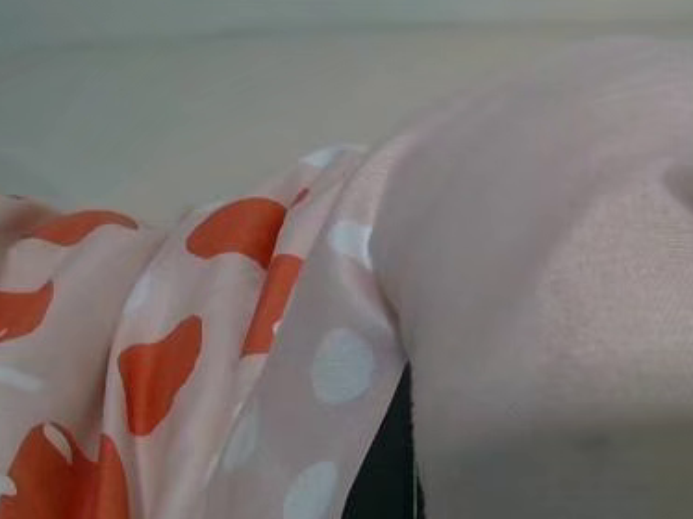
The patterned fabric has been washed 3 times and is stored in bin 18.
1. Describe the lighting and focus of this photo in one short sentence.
The photo is dimly lit and rather soft, with the plain pale area on the right looking blurry.
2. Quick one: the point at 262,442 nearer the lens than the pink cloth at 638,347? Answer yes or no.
no
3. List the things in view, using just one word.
Fabric
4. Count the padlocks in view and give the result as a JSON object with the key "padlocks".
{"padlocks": 0}
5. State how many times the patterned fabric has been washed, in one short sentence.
The patterned fabric has been washed 3 times.
